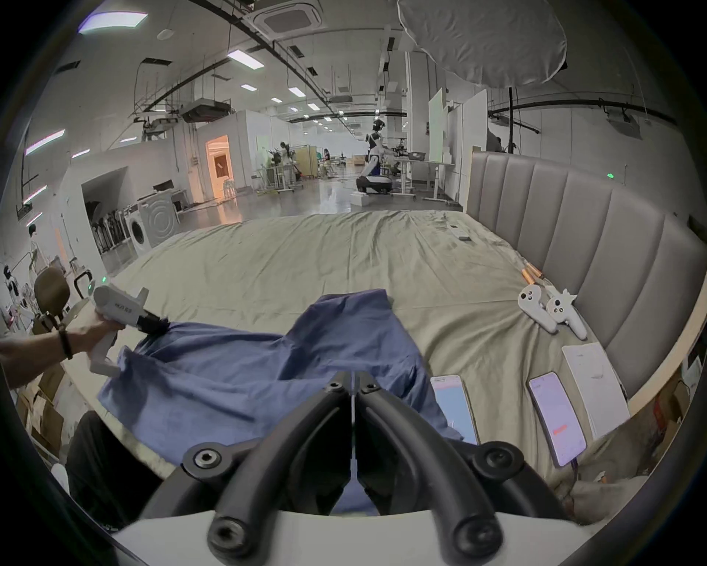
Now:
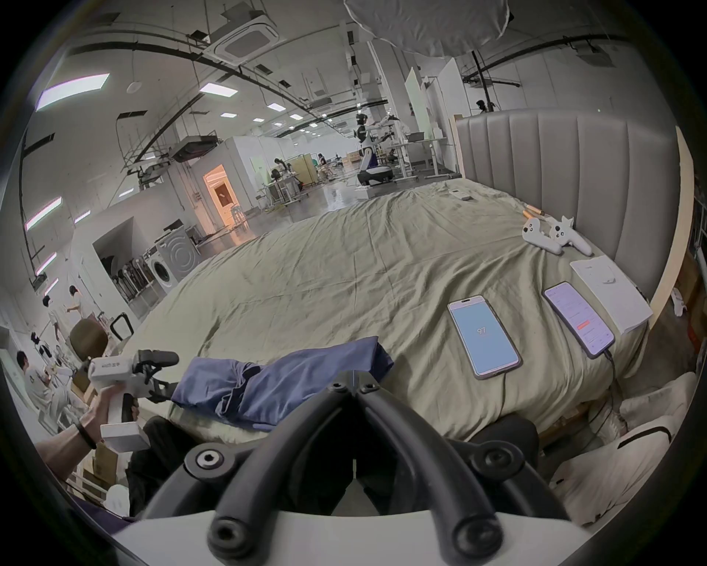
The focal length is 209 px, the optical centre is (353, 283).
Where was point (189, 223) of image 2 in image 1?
[180, 186]
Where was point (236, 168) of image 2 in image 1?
[240, 142]
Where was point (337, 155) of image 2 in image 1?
[342, 154]
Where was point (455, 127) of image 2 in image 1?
[469, 158]
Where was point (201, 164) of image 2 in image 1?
[208, 130]
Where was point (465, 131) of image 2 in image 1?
[480, 165]
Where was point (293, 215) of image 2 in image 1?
[283, 204]
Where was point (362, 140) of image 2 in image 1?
[372, 147]
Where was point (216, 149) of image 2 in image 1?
[226, 118]
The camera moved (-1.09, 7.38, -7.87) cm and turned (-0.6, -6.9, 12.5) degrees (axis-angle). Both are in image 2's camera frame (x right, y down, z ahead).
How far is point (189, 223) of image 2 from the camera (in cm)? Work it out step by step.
Match in image 1: (180, 186)
Lens distortion: too large to triangulate
Estimated depth ~ 585.9 cm
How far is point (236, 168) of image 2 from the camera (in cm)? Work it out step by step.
Match in image 1: (240, 142)
Lens distortion: too large to triangulate
Estimated depth ~ 564.0 cm
